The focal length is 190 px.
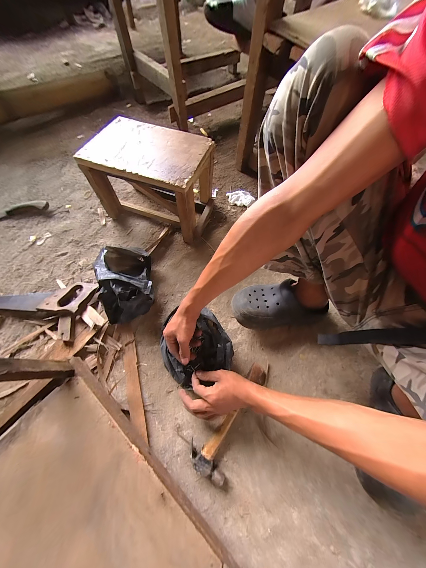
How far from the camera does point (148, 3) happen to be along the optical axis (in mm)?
1247

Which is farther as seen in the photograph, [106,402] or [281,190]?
[106,402]

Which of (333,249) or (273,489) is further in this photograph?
(273,489)

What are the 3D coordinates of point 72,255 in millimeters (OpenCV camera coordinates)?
(-468, -94, 620)

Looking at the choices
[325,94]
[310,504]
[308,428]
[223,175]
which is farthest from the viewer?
[223,175]

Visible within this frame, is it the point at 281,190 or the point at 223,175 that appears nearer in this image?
the point at 281,190

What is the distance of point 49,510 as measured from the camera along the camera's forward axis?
0.31 meters

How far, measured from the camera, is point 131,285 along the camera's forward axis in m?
0.45

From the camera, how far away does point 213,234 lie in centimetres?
65.1

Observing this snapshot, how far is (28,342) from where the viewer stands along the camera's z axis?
496 mm

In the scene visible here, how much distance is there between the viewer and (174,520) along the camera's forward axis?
1.021 feet

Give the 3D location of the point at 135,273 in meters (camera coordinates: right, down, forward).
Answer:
(-0.226, -0.032, 0.546)

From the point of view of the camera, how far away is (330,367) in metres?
0.49

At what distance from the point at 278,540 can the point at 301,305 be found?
1.510ft

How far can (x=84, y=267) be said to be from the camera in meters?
0.60

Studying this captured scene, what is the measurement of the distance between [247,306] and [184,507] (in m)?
0.39

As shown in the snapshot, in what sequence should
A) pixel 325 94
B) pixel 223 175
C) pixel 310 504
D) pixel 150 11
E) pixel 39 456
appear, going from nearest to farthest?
pixel 325 94
pixel 39 456
pixel 310 504
pixel 223 175
pixel 150 11

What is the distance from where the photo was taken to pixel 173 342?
41.6 cm

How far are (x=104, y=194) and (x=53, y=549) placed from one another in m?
0.77

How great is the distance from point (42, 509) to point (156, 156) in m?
0.75

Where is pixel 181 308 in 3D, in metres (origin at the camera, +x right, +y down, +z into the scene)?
(-0.067, 0.051, 0.389)

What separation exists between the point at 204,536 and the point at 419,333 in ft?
1.58

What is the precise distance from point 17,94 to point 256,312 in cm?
126.9
